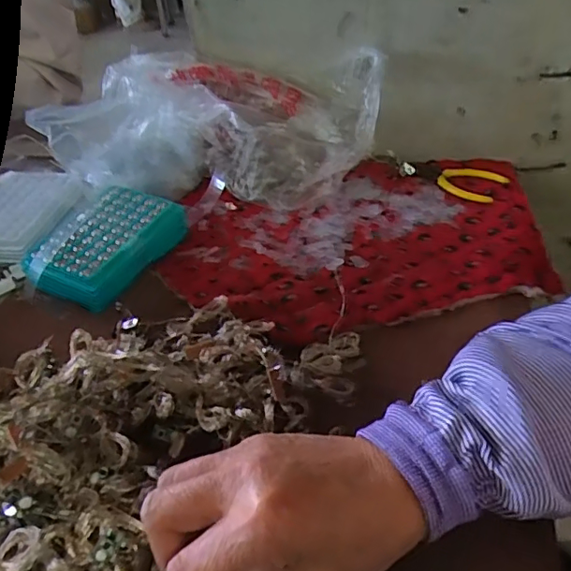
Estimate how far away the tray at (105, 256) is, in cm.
51.9
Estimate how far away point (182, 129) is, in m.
0.519
